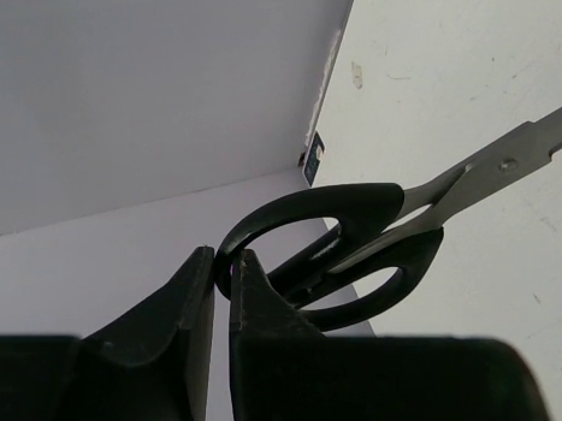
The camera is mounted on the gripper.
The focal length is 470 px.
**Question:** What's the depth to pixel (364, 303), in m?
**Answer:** The z-distance from the camera to pixel (364, 303) is 0.170 metres.

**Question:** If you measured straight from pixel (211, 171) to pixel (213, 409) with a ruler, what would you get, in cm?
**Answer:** Taking depth into account, pixel (211, 171) and pixel (213, 409) are 67.7 centimetres apart.

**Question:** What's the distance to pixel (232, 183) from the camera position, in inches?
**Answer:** The range from the camera to pixel (232, 183) is 32.6 inches.

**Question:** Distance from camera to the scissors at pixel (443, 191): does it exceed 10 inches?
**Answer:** no

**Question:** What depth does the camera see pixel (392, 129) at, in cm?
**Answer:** Along the camera's viewing axis, pixel (392, 129) is 51.5 centimetres out.

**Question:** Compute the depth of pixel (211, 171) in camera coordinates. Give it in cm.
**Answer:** Pixel (211, 171) sits 77.8 centimetres from the camera.

